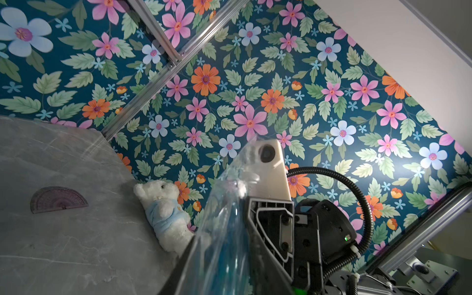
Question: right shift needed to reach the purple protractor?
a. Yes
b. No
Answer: b

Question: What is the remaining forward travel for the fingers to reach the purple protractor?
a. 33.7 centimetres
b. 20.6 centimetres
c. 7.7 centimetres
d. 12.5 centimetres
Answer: b

